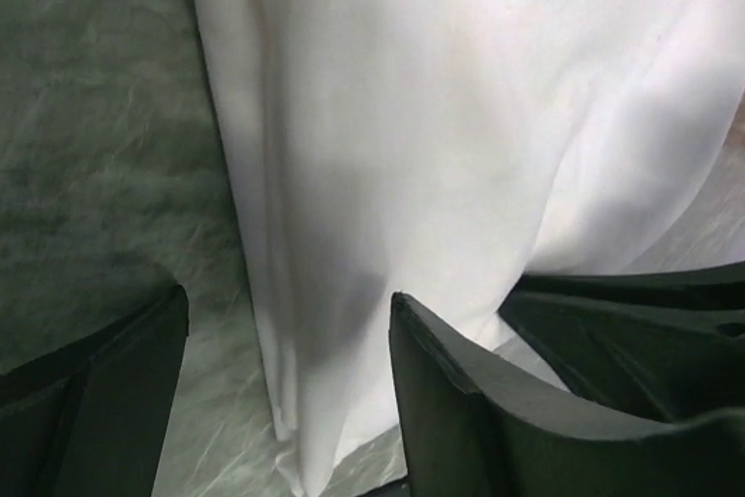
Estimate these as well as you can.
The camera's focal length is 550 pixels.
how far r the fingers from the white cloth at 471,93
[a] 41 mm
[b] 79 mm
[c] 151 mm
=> [b]
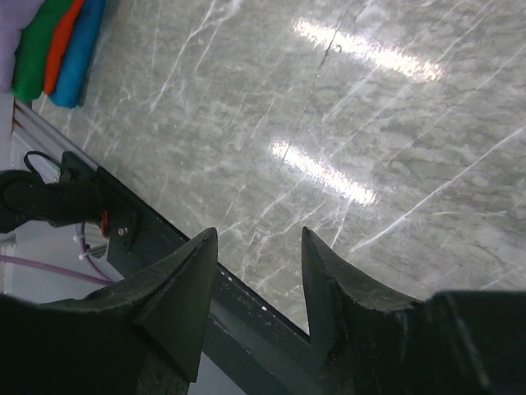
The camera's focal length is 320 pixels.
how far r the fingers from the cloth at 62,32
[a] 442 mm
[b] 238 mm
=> [a]
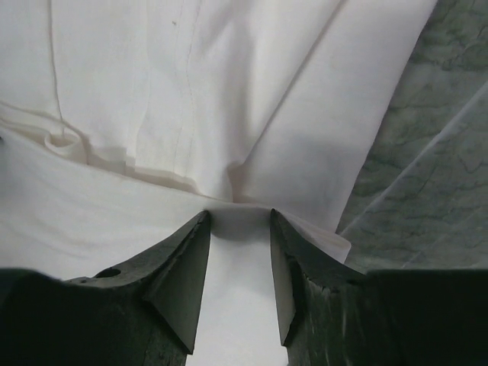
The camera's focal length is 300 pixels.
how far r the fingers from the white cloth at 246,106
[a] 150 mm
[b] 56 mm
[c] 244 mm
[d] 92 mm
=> [b]
